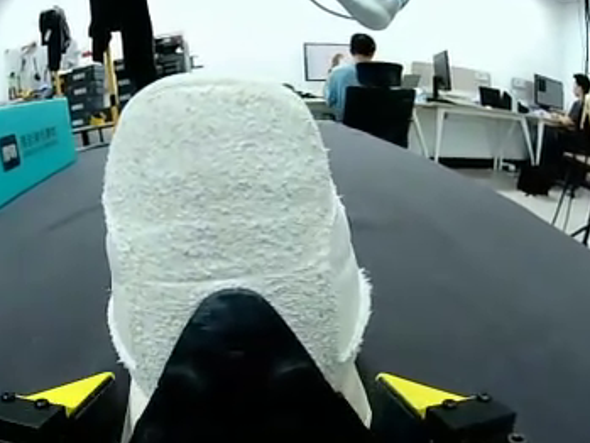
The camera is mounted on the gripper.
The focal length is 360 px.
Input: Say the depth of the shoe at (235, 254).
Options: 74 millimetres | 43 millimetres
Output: 74 millimetres
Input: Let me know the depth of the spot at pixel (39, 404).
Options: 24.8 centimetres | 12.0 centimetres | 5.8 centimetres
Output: 5.8 centimetres
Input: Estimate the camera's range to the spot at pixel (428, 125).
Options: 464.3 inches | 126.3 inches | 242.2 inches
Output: 126.3 inches
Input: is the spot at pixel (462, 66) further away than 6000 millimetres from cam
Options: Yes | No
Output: No
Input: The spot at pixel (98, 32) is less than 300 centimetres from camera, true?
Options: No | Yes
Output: Yes
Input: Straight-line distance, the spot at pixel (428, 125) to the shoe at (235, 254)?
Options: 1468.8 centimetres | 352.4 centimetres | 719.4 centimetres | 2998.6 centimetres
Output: 352.4 centimetres
